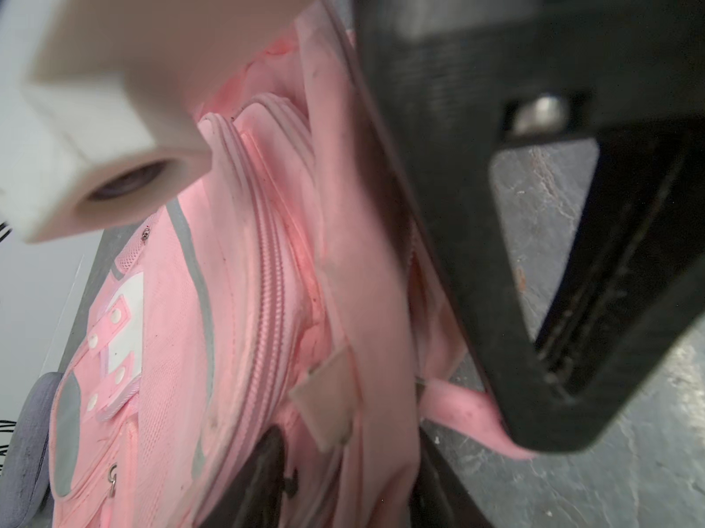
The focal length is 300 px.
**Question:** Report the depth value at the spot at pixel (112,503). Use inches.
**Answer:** roughly 7.0 in

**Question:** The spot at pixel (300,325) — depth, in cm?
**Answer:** roughly 9.6 cm

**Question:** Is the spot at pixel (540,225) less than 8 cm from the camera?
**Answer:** no

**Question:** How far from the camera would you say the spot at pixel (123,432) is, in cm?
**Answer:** roughly 19.1 cm

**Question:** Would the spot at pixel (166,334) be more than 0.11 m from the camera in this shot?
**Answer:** yes

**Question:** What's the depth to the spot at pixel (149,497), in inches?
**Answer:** roughly 5.9 in

